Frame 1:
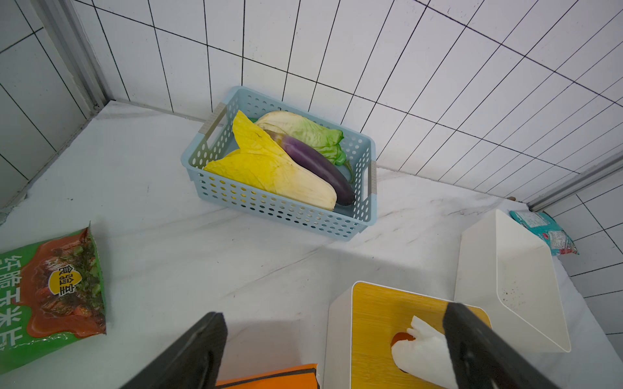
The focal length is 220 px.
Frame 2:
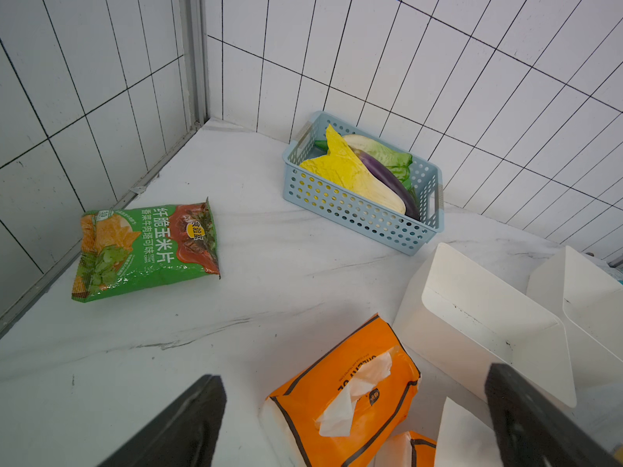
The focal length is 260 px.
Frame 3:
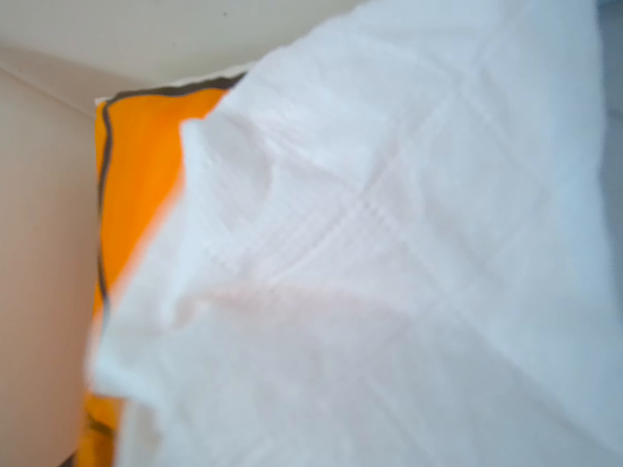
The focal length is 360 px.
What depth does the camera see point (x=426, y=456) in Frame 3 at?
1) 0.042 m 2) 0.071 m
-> 2) 0.071 m
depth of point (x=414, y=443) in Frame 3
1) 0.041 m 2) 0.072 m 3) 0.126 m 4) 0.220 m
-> 2) 0.072 m
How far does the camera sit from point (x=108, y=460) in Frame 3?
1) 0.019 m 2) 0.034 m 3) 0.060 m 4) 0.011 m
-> 3) 0.060 m
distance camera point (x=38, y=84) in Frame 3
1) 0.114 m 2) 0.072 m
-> 1) 0.114 m
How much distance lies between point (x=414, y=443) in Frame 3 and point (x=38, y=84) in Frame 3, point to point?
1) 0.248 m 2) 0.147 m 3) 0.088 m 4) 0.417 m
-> 2) 0.147 m
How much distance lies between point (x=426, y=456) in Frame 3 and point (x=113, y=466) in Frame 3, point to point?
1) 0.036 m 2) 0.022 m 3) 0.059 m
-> 3) 0.059 m
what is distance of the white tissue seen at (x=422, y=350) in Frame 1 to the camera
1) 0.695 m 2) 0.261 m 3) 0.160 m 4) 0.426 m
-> 2) 0.261 m
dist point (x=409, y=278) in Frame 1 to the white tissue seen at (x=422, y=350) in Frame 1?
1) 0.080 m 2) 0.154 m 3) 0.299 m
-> 2) 0.154 m
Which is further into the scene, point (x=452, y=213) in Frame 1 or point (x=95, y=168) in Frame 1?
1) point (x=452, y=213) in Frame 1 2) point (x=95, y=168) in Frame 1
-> 1) point (x=452, y=213) in Frame 1
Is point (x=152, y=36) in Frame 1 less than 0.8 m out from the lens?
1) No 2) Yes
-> 2) Yes
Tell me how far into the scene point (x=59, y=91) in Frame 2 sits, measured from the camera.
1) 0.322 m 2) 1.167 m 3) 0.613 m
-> 1) 0.322 m
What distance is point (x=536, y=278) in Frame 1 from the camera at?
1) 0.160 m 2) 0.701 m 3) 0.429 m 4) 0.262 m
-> 3) 0.429 m
